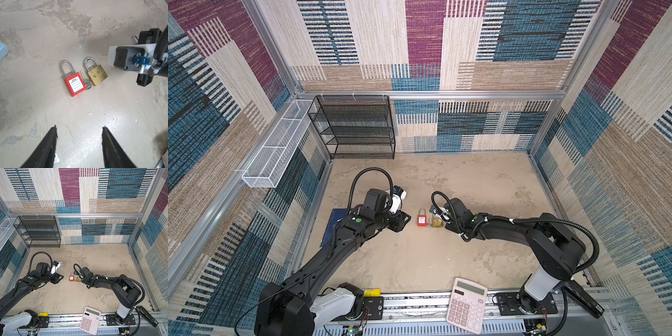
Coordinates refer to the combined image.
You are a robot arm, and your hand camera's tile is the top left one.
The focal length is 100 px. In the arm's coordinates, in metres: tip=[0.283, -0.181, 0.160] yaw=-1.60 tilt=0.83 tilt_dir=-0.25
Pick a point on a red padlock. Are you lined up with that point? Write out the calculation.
Red padlock: pixel (75, 84)
Where the gripper would land if lowered straight down: (63, 122)
Gap right in the image ~ 0.022 m
Gap up in the image ~ 0.080 m
Image right, in the arm's axes = (cos(yaw), sin(yaw)) = (cos(-1.60), sin(-1.60)) = (-0.029, -1.000)
Image up, in the arm's axes = (-sin(yaw), cos(yaw)) = (1.000, -0.029)
Move = gap right * image right + gap up * image up = 0.022 * (-0.029, -1.000) + 0.080 * (1.000, -0.029) = (0.079, -0.024) m
Goal = tip + move = (0.283, -0.181) + (0.079, -0.024) = (0.362, -0.205) m
Length of the move = sqrt(0.079**2 + (-0.024)**2) = 0.083 m
Lined up (within 0.02 m)? 0.083 >= 0.02, so no
